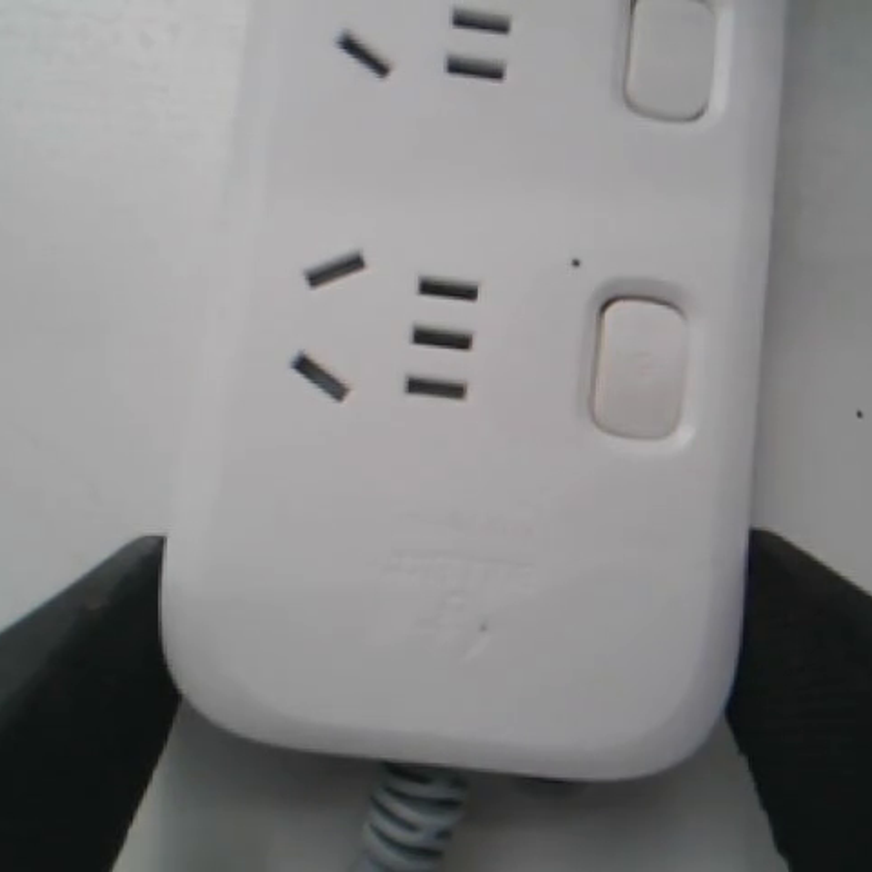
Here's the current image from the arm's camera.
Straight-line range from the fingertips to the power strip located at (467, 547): 2.1 centimetres.
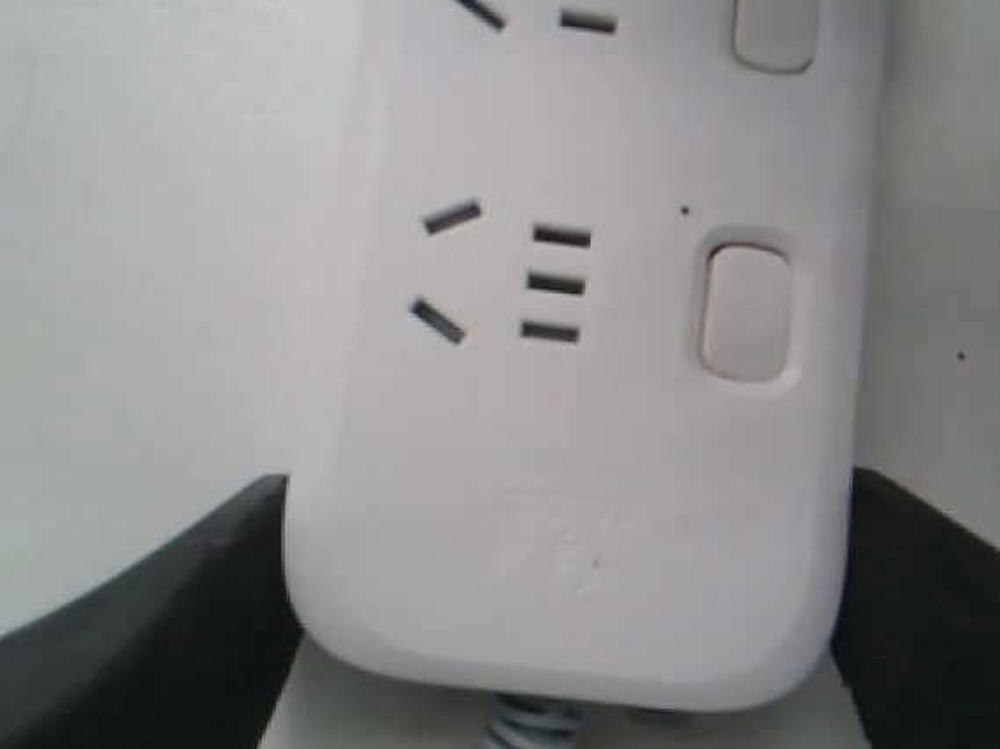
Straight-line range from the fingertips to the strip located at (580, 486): 2.0 centimetres.
